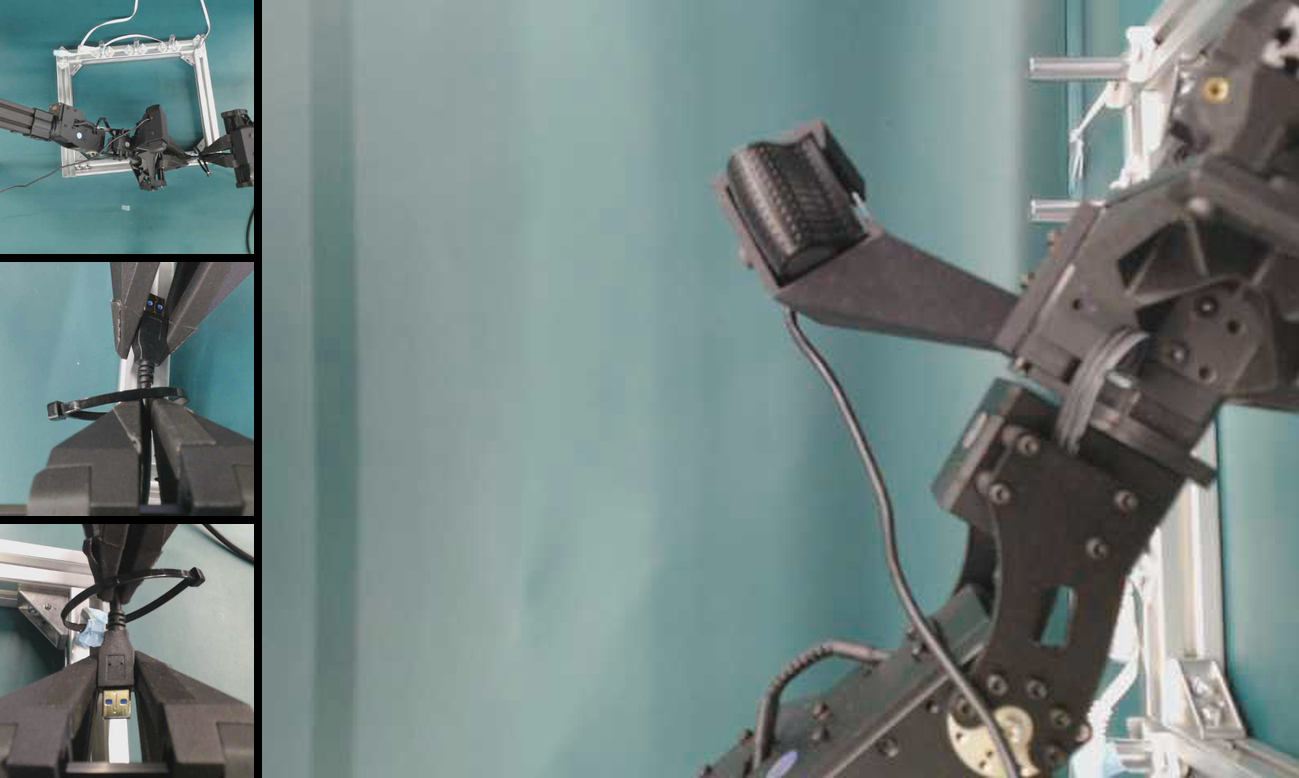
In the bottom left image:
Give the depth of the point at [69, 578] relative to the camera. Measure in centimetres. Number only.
20.3
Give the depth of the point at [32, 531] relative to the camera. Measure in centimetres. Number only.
25.3
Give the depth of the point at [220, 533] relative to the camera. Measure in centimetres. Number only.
30.9
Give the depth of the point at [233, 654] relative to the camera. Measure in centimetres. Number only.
25.3
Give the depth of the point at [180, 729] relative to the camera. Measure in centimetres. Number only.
7.4
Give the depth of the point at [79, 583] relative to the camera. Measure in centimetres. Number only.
20.3
